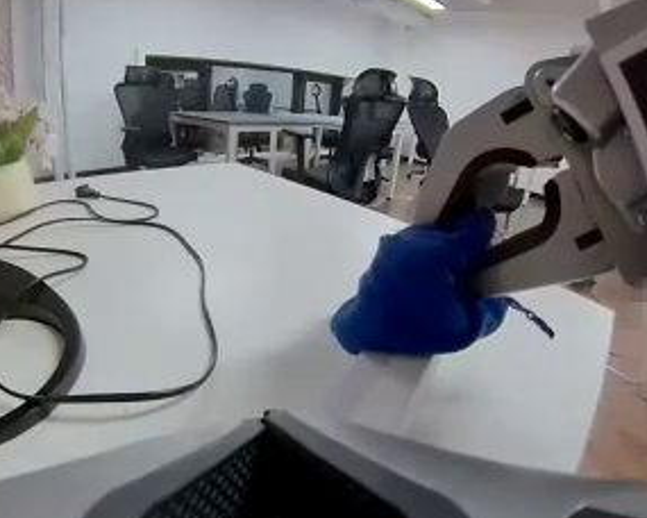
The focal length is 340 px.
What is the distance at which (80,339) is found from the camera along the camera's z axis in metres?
0.19

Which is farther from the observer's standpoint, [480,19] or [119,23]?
[480,19]

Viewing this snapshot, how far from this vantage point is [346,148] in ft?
6.44

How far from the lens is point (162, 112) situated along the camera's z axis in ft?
8.64

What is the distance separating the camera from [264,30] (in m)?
3.77

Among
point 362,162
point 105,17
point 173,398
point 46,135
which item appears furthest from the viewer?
point 105,17

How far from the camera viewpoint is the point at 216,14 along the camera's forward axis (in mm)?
3314

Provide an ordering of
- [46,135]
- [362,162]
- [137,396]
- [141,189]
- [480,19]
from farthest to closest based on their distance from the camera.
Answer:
[480,19]
[362,162]
[141,189]
[46,135]
[137,396]

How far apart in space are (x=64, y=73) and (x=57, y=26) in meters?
0.48

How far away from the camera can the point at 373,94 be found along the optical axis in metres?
1.81

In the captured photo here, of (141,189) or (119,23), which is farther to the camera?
(119,23)

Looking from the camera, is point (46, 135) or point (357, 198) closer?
point (46, 135)

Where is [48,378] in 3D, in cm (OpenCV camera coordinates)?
(-16.7, 7.7, 16.5)

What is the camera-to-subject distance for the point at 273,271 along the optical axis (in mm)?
334

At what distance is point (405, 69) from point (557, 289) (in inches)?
223.24

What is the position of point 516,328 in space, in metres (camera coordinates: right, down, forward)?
(0.176, 0.063, 0.298)

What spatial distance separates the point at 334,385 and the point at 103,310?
0.19m

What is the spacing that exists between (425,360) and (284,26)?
4878mm

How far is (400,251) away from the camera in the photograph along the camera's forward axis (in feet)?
0.55

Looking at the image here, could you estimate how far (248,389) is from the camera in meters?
0.20

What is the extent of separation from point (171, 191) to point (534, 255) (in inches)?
21.09

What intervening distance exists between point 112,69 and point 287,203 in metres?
3.57

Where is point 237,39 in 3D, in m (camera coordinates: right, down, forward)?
(-0.965, -2.659, 3.599)
